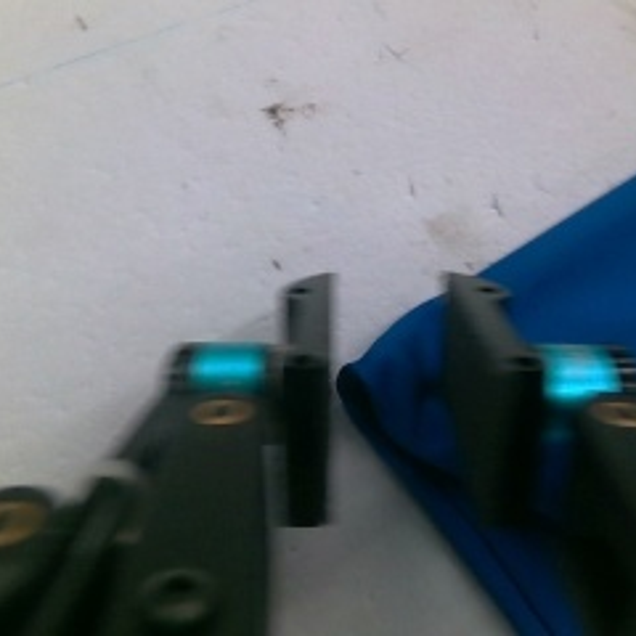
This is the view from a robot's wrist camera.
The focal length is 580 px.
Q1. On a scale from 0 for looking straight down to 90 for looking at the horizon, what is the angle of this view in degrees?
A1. around 27 deg

